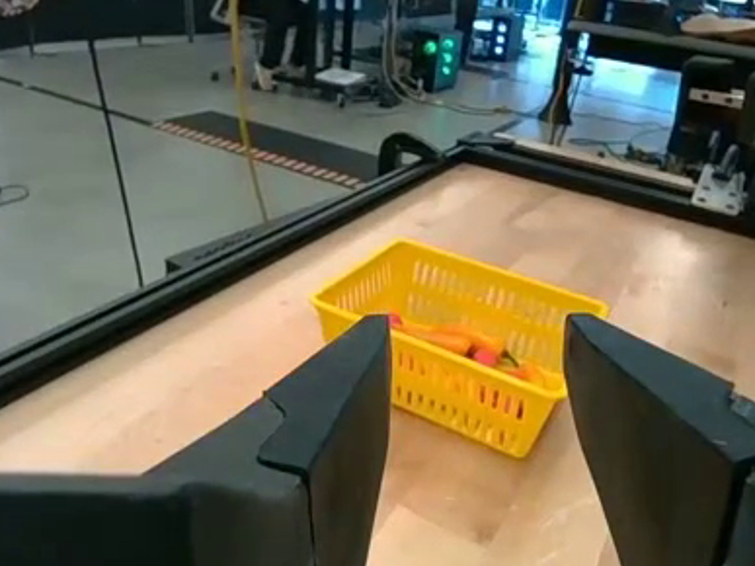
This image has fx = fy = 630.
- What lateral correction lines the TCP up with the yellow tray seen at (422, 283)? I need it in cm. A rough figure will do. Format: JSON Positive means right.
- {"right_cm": -1}
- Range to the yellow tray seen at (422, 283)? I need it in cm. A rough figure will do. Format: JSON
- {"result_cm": 44}
